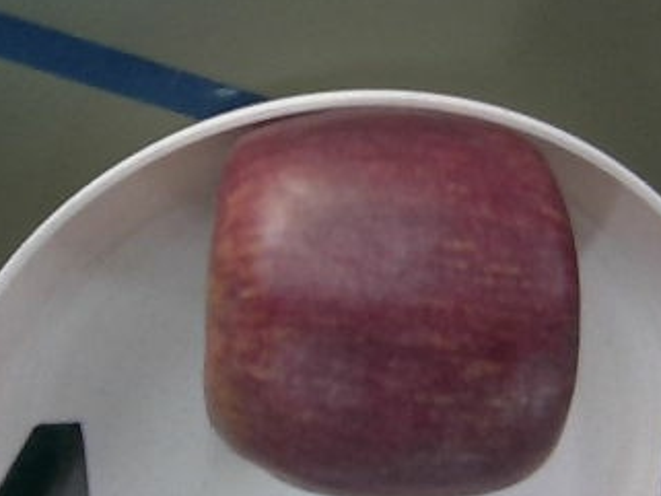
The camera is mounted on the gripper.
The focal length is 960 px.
Measured in 3D, the distance from the point at (421,486) to the point at (330,192) is 2.1 in.
The direct distance between the point at (647,87) and the point at (145,365) works out to 5.4 in.
Measured from the camera, the point at (454,437) is 6.3 in away.
